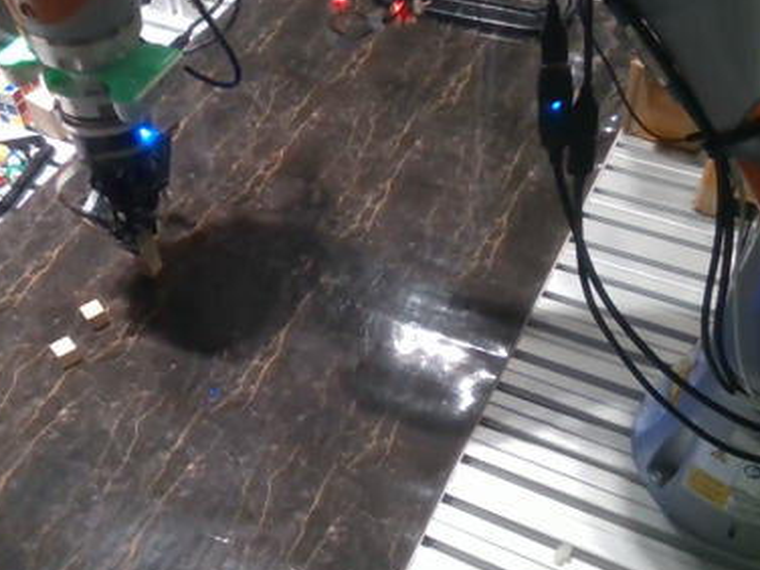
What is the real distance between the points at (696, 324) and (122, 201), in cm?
54.5
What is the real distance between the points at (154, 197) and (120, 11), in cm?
24.9
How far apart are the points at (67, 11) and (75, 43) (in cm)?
3.3
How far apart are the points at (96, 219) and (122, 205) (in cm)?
5.0
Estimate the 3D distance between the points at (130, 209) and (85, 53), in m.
0.198
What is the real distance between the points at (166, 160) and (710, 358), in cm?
56.3
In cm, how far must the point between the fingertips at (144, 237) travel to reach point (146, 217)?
2.2
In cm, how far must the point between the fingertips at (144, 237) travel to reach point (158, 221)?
2.4
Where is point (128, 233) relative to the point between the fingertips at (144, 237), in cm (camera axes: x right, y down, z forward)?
-0.7, -0.1, -4.2
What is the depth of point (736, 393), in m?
0.677
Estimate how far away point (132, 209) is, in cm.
92.5
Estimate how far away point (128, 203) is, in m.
0.915
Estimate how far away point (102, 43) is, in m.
0.757
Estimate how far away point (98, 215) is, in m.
0.883
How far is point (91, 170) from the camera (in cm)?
87.7
